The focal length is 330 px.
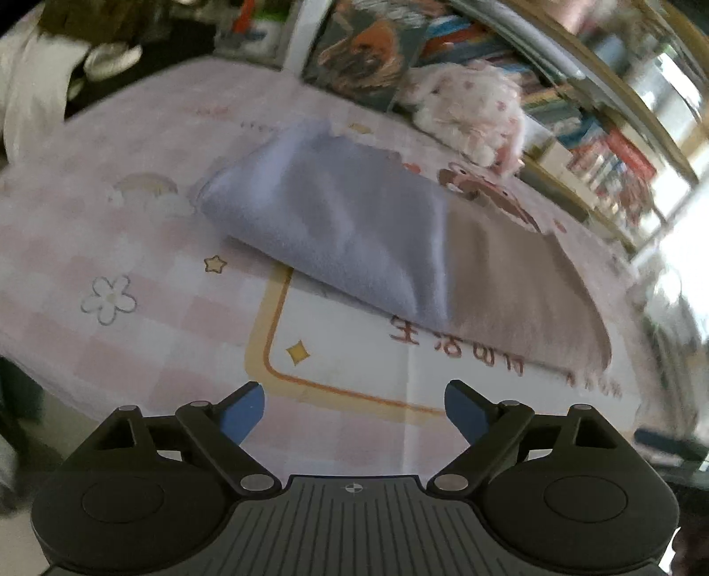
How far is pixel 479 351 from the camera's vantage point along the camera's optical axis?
25.2 cm

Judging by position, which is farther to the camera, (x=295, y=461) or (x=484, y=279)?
(x=484, y=279)

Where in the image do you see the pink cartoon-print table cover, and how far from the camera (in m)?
(132, 247), 0.191 m

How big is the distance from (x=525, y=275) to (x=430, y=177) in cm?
19.2

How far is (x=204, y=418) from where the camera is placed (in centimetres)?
8.4

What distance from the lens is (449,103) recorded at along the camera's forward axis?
1.492 feet

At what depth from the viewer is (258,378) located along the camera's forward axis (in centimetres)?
17.7

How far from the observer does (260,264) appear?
8.82 inches

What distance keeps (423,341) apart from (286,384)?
0.349 ft

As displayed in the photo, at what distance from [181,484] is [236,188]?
18.8 cm

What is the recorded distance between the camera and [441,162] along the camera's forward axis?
453 millimetres

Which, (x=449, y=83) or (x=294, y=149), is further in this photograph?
(x=449, y=83)

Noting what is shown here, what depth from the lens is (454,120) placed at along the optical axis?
0.466m

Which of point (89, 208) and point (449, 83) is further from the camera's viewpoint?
point (449, 83)

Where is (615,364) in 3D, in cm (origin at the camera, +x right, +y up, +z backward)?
(34.6, -7.8, -33.5)

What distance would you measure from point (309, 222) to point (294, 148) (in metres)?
0.098

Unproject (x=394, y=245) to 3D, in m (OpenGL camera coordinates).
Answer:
(0.030, 0.046, -0.248)

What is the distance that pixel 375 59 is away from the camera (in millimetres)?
431
